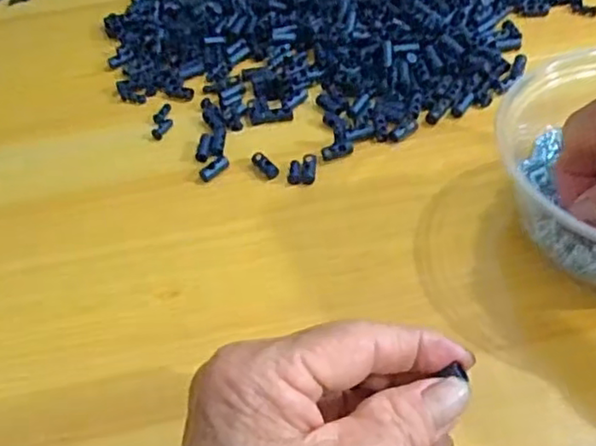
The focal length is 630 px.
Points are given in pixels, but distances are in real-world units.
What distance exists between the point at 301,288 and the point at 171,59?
20.4 centimetres

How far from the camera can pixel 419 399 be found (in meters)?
0.209

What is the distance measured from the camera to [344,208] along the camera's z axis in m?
0.348

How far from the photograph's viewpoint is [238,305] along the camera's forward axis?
0.315 metres

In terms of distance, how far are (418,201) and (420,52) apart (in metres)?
0.118

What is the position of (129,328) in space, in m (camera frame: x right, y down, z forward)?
(-0.082, 0.052, 0.309)

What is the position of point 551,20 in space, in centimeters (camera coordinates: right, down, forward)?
(17.7, -14.2, 44.4)

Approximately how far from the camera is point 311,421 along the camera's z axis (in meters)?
0.193

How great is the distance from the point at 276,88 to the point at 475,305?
19.2 cm

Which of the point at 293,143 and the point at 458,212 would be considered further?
the point at 293,143

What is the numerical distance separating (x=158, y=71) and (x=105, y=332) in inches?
7.73

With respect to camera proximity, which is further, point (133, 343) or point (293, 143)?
point (293, 143)

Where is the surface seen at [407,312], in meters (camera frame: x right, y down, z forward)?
(0.053, 0.043, 0.305)

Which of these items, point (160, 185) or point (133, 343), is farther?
point (160, 185)

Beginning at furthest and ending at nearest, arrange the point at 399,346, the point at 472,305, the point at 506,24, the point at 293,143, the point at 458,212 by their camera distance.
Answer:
the point at 506,24 → the point at 293,143 → the point at 458,212 → the point at 472,305 → the point at 399,346

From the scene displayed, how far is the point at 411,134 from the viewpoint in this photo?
0.378m

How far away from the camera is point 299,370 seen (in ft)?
0.631

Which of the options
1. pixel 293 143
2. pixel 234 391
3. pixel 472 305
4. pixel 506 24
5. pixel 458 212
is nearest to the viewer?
pixel 234 391

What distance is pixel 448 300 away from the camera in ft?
1.004

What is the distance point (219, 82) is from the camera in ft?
1.381

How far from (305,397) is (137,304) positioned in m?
0.151

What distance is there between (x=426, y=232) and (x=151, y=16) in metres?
0.266

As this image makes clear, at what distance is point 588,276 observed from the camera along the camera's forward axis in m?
0.290
